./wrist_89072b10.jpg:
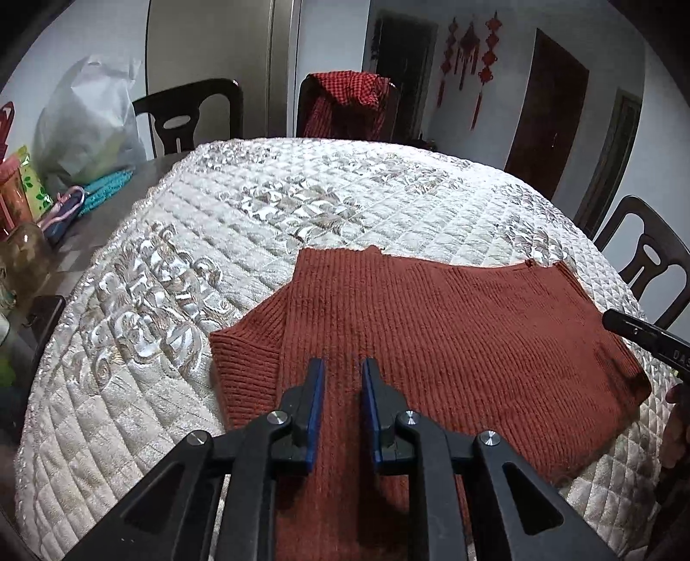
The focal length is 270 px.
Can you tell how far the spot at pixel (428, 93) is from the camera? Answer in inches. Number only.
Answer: 101.8
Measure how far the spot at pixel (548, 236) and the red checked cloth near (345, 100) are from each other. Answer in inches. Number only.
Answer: 33.0
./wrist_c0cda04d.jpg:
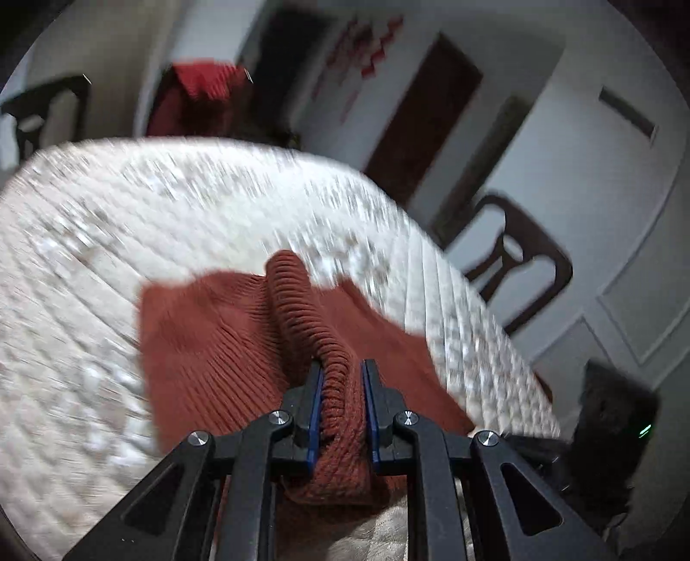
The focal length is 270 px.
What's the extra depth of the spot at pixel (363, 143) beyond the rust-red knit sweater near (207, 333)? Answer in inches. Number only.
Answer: 81.0
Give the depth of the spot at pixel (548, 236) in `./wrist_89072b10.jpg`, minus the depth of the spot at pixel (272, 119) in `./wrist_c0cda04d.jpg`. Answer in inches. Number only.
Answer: -104.6
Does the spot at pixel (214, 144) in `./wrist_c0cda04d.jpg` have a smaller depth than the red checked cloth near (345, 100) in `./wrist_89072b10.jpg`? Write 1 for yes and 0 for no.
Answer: 1
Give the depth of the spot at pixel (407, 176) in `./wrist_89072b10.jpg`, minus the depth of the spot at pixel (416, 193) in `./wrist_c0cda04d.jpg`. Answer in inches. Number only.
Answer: -100.8
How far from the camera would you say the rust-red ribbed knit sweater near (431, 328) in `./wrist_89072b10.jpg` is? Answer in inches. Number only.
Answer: 6.3
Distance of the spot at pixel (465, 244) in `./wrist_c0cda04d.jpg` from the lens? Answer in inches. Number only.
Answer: 31.5
